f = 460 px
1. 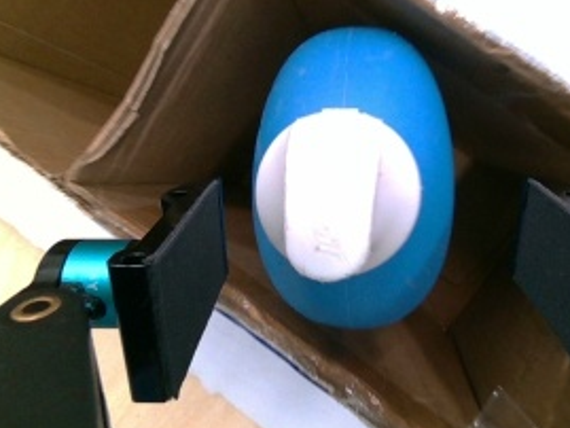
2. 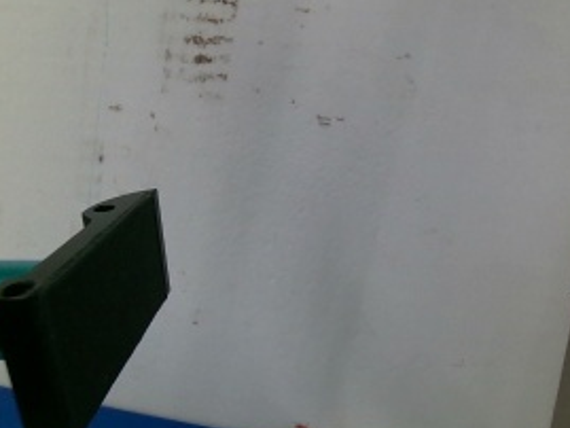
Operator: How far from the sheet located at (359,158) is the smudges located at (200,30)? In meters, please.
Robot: 0.120 m.
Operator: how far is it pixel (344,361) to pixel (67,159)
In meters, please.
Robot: 0.208 m.
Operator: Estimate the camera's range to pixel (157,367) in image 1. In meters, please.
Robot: 0.078 m.
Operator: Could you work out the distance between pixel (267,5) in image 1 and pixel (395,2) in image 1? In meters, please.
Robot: 0.054 m.
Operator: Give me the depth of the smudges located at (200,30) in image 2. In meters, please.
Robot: 0.271 m.
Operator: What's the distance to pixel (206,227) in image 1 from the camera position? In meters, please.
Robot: 0.095 m.
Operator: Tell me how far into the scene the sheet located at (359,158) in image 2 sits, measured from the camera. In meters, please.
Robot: 0.264 m.
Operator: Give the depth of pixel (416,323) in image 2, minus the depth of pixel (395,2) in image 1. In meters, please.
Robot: 0.152 m.
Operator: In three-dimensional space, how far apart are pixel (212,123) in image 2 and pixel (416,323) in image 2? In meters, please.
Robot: 0.168 m.
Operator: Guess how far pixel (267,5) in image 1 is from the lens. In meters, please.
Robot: 0.154 m.
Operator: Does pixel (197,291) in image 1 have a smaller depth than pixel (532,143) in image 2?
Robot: Yes.
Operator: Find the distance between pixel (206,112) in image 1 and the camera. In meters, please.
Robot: 0.169 m.
